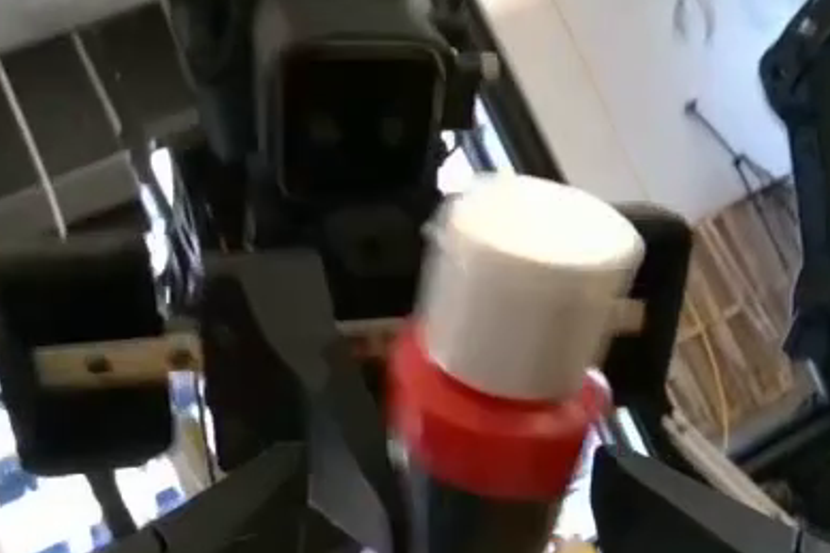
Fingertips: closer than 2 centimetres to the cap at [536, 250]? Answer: no
